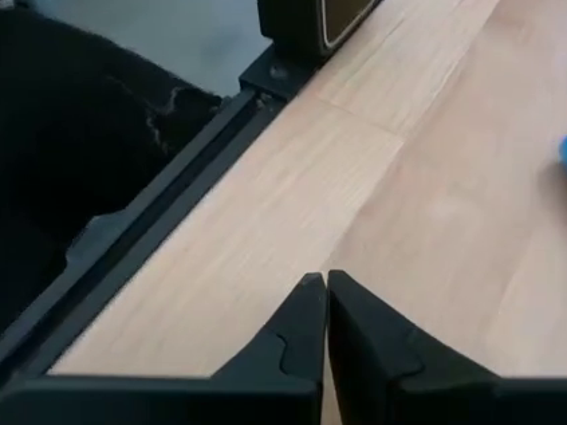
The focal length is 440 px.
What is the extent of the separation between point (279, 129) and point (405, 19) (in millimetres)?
83

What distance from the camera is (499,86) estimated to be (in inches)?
6.52

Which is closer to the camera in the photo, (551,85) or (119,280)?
(119,280)

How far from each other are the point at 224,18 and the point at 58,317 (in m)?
1.597

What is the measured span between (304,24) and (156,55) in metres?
1.439

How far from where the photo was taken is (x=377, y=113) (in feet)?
0.528

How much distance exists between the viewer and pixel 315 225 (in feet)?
0.447

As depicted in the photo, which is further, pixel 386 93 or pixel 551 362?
pixel 386 93

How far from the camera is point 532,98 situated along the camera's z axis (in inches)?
6.38

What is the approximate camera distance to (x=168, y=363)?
115 mm

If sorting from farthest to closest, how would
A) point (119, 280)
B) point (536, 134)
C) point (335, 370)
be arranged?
point (536, 134) → point (119, 280) → point (335, 370)

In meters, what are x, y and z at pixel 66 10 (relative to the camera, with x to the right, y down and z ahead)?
(-0.814, -0.758, 1.607)

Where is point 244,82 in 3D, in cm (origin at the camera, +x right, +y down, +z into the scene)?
(-1.5, -5.1, 17.1)

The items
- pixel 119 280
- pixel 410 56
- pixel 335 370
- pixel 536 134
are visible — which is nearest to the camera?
pixel 335 370

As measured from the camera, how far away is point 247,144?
0.155 metres

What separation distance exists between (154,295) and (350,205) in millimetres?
66

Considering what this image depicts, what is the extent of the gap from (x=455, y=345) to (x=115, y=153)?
1.331 feet

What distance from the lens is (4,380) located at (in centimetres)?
11.3

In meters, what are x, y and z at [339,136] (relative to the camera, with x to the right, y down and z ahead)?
(0.020, -0.027, 0.156)

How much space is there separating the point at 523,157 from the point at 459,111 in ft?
0.091

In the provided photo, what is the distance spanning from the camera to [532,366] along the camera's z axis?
0.112 metres

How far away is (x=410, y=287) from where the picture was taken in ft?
0.408

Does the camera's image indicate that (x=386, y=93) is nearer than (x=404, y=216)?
No
